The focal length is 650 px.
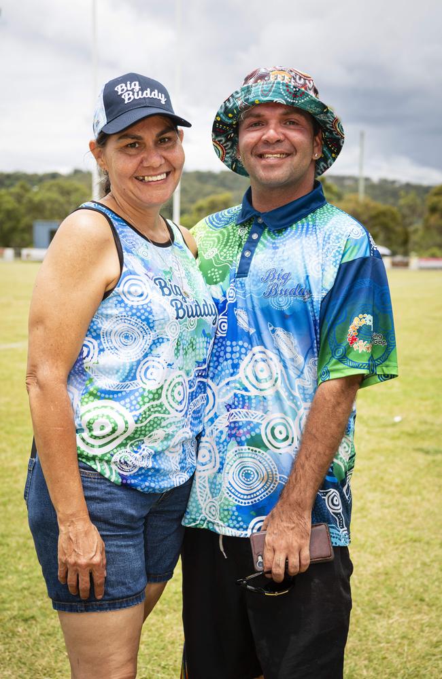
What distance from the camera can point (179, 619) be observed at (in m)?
3.59

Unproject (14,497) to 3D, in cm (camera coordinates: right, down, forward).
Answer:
(-160, 123, 507)

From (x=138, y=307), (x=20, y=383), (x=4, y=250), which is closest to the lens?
(x=138, y=307)

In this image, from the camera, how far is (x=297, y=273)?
7.23ft

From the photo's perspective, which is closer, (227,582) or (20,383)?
(227,582)

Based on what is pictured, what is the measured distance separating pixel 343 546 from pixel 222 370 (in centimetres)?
74

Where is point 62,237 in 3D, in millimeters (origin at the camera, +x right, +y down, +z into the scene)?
(-466, -302, 1928)

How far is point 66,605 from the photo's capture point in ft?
6.59

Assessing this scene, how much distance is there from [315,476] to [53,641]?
1.98 m

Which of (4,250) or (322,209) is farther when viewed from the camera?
(4,250)

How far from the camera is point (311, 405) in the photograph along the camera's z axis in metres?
2.15

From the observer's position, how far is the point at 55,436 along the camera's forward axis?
1.91m

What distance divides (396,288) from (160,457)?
2681 centimetres

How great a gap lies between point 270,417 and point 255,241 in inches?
25.0

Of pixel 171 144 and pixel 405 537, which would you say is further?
pixel 405 537

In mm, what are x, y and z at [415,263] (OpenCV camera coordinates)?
(15318, -6036, 51562)

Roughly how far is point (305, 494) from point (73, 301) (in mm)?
963

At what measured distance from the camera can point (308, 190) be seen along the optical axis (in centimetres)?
243

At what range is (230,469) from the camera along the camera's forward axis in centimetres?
224

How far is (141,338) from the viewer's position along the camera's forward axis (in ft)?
6.59

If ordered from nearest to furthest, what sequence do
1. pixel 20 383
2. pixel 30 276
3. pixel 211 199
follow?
pixel 20 383, pixel 30 276, pixel 211 199

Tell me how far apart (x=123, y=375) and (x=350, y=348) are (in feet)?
2.38

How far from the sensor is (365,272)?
2.11 meters
